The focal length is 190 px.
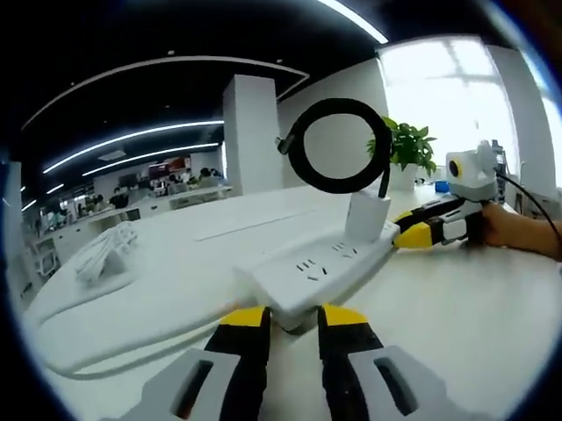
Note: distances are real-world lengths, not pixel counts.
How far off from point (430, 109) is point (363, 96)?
998 millimetres

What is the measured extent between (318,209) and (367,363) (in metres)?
0.431

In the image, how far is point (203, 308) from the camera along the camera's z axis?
0.137 m

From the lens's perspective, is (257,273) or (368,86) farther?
(368,86)

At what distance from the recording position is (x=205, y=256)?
0.794ft

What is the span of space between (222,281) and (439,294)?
21.2cm

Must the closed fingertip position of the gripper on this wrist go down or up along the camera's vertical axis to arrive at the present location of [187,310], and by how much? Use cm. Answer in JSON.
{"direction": "down", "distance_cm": 2.9}

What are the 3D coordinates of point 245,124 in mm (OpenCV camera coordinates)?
(-661, -1429, 2484)

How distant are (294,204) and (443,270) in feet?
1.479

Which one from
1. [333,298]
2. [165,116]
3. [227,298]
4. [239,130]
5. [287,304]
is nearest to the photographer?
[287,304]

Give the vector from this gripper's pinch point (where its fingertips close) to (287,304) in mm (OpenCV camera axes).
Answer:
(2, -1, -24)

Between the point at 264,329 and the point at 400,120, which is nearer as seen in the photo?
the point at 264,329

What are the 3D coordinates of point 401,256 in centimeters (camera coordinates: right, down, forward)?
(13.3, 4.3, 18.8)

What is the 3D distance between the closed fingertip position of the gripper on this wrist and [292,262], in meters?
0.025

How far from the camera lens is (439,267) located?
0.150 metres

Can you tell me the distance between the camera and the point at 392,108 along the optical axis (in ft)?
5.924

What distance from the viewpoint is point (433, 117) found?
4.634 feet

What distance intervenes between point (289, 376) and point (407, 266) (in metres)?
0.160

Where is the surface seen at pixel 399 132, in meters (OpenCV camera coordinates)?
(0.526, -0.418, 0.708)

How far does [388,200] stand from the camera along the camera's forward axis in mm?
162

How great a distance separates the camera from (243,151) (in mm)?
2563

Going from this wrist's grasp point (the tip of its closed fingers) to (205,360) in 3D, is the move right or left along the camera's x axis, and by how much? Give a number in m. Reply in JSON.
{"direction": "left", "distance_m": 0.029}

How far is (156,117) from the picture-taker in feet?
9.639

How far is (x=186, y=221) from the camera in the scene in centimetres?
46.7

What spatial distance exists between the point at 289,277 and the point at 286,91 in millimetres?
3754

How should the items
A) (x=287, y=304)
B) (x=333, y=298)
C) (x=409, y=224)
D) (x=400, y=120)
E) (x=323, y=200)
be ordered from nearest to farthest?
(x=287, y=304) → (x=333, y=298) → (x=409, y=224) → (x=323, y=200) → (x=400, y=120)

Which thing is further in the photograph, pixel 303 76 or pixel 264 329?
pixel 303 76
